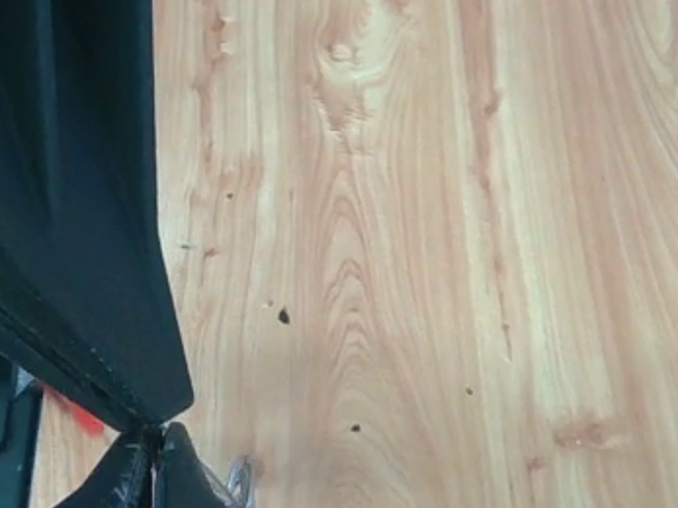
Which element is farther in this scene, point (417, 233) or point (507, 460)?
point (417, 233)

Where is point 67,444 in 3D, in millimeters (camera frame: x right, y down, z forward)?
(-143, 100, 421)

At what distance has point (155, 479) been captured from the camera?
11.0cm

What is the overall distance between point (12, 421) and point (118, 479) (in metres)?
0.35

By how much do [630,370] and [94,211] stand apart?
15.78 inches

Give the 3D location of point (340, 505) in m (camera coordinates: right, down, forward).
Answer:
(0.000, 0.126, 0.419)

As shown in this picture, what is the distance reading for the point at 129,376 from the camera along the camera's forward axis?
117mm

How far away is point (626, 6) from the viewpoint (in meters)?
0.60

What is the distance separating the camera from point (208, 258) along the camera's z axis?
1.582 ft

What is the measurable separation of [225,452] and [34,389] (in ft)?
0.36

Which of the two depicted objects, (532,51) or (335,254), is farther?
(532,51)

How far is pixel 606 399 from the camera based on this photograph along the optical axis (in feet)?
1.51

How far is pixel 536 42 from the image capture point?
0.58m

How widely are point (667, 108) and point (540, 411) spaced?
218mm

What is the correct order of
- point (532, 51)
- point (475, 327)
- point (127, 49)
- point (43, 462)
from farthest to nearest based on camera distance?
1. point (532, 51)
2. point (475, 327)
3. point (43, 462)
4. point (127, 49)

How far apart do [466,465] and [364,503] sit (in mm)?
56

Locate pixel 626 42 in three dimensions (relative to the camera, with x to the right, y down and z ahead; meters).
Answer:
(0.176, -0.131, 0.582)

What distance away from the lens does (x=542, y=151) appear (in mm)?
535

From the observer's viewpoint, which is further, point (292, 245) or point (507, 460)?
point (292, 245)

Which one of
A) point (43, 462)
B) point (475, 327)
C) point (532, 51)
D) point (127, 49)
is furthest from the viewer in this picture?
point (532, 51)

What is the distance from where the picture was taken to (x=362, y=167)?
52.1 centimetres

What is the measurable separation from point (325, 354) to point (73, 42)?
346 millimetres

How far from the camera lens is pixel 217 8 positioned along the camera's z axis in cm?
57.8
